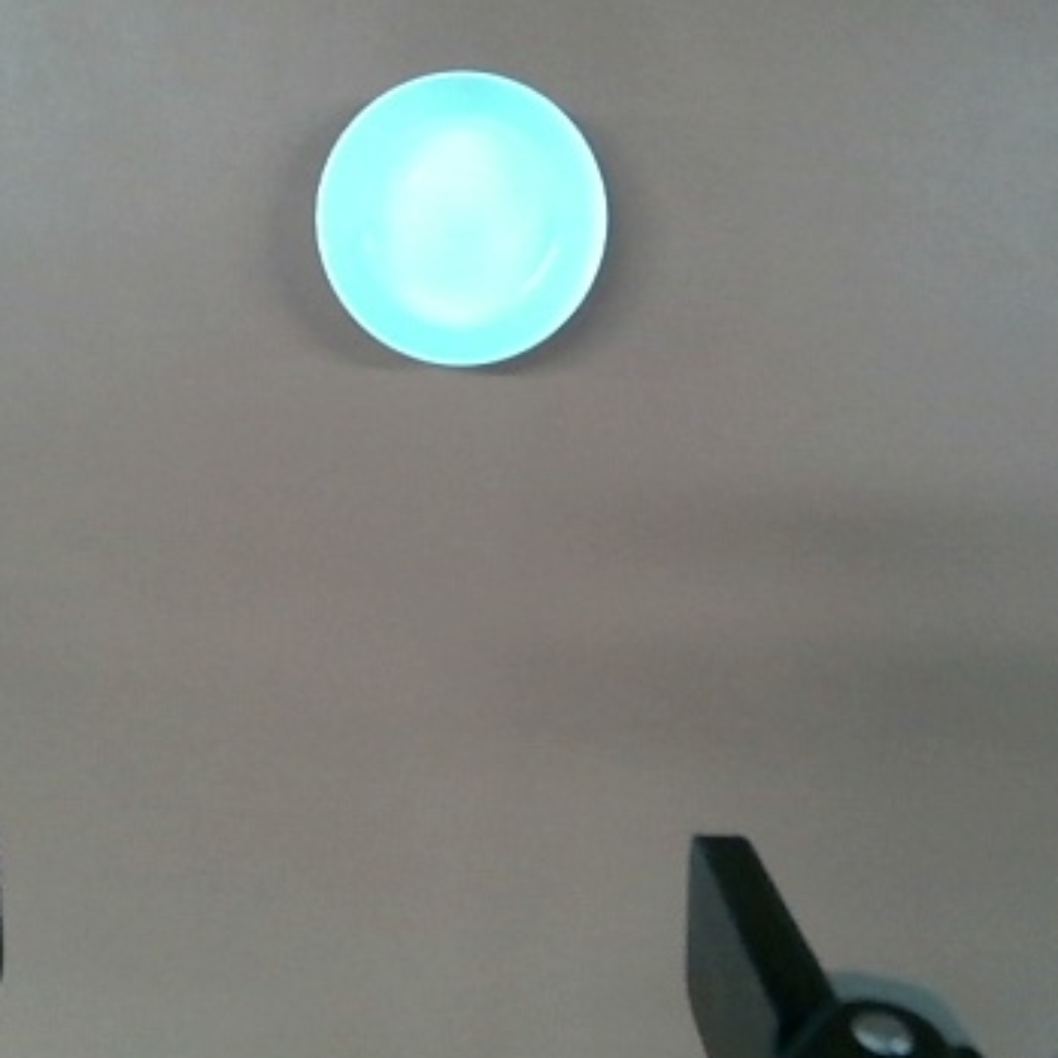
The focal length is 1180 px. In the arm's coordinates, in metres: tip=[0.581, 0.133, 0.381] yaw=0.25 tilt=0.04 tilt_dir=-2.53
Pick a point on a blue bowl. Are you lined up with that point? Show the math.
Blue bowl: pixel (462, 213)
Going straight down, the gripper lands at: (434, 448)
Offset right in the image: about 0.014 m
Offset up in the image: about 0.107 m
Image right, in the arm's axes = (cos(yaw), sin(yaw)) = (cos(0.25), sin(0.25)) = (0.969, 0.247)
Image up, in the arm's axes = (-sin(yaw), cos(yaw)) = (-0.247, 0.969)
Move = offset right * image right + offset up * image up = 0.014 * (0.969, 0.247) + 0.107 * (-0.247, 0.969) = (-0.013, 0.107) m
New position = tip + move = (0.581, 0.133) + (-0.013, 0.107) = (0.568, 0.240) m
Length of the move = sqrt((-0.013)^2 + 0.107^2) = 0.108 m
Lined up (within 0.02 m)? 0.108 >= 0.02, so no
